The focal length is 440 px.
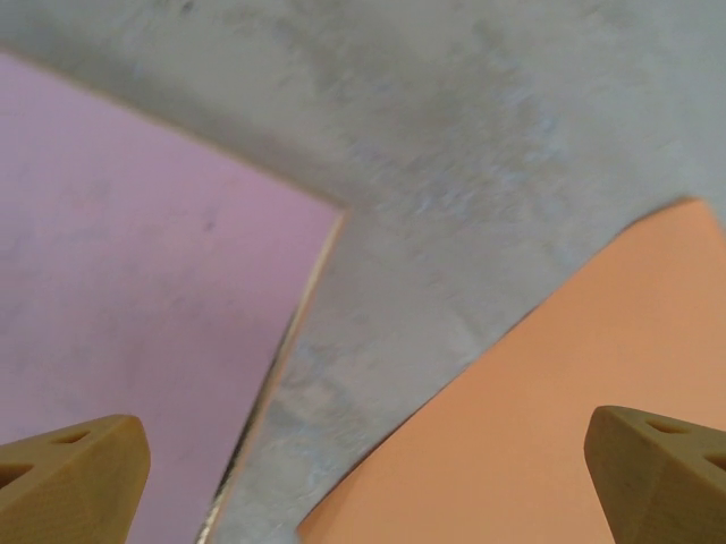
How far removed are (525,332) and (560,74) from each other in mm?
153

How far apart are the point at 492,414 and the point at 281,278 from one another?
0.450 feet

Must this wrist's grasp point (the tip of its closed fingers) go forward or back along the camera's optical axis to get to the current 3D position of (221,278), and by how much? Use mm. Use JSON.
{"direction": "forward", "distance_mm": 46}

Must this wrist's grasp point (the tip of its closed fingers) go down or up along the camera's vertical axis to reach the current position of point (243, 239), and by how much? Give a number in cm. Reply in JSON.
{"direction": "up", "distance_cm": 4.4}

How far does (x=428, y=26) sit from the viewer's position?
24.1 centimetres

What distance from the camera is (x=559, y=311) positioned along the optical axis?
0.233m

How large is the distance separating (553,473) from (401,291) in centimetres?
11.9

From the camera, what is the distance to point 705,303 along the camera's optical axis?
256mm

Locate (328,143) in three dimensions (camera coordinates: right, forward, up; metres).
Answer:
(-0.015, 0.218, 0.062)

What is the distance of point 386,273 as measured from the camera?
0.215 meters

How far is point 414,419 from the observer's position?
20.7cm

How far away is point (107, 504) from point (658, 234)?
0.289 m

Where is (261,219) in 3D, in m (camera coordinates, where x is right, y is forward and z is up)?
(-0.031, 0.140, 0.016)

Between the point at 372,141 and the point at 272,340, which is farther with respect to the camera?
the point at 372,141

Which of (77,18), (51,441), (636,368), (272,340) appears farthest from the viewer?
(636,368)

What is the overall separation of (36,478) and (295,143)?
0.175m

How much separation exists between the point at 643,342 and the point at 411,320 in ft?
0.447

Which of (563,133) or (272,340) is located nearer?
(272,340)

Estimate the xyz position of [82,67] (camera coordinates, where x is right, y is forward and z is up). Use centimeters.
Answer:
(-12.5, 19.8, 9.1)

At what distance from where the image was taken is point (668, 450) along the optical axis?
0.231 ft

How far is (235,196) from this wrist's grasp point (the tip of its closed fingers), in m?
0.083

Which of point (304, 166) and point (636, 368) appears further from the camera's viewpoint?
point (636, 368)

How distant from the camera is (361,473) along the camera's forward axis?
7.82 inches

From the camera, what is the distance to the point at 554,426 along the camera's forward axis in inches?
8.79

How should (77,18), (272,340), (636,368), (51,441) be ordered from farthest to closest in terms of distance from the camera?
(636,368), (77,18), (272,340), (51,441)

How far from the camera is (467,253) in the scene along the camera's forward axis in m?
0.226

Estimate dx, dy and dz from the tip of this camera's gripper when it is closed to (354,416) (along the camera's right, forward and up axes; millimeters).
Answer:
(-3, 108, -33)
